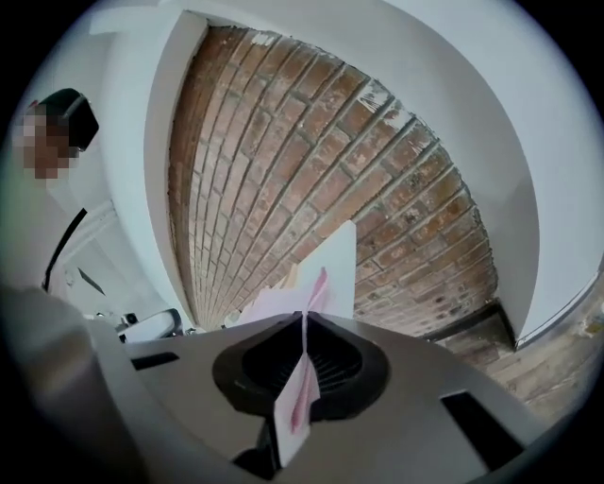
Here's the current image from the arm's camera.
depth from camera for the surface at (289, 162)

12.1 inches

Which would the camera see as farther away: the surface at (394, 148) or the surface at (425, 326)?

The surface at (425, 326)

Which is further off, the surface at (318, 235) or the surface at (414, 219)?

The surface at (318, 235)

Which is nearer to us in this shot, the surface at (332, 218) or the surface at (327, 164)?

The surface at (327, 164)

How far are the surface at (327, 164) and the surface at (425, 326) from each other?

28.6 inches

